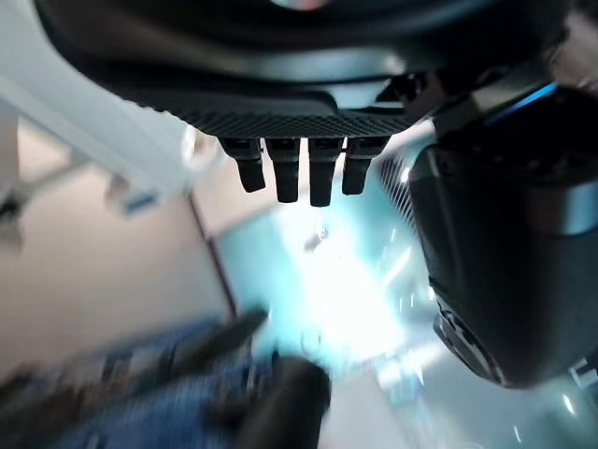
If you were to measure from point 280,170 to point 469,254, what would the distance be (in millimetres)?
98

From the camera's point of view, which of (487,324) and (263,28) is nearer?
(263,28)

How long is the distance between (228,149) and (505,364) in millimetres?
118

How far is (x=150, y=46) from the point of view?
0.045m

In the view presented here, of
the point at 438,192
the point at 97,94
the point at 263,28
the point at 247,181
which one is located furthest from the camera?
the point at 97,94

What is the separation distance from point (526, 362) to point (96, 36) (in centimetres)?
10.1

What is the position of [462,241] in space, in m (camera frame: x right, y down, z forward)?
(0.033, 0.001, 0.062)

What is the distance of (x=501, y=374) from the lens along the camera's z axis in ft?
0.225

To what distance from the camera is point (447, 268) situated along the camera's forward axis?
7.0 centimetres

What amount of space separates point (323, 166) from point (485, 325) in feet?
0.308

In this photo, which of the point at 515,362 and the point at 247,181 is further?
the point at 247,181

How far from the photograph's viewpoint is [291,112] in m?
0.059

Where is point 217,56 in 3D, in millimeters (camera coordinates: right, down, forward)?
(-15, -29, 46)

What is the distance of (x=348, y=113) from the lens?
0.060 m

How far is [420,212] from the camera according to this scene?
0.072 meters

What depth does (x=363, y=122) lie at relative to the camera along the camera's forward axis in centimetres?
6.4

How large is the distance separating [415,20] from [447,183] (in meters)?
0.031

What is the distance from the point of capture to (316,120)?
0.064 m

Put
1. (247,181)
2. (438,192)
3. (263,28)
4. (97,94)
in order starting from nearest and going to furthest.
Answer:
1. (263,28)
2. (438,192)
3. (247,181)
4. (97,94)

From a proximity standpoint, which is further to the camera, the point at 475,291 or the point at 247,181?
the point at 247,181

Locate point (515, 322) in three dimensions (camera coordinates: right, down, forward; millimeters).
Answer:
(43, 18, 60)

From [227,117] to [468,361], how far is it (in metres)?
0.089

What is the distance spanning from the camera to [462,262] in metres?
0.065
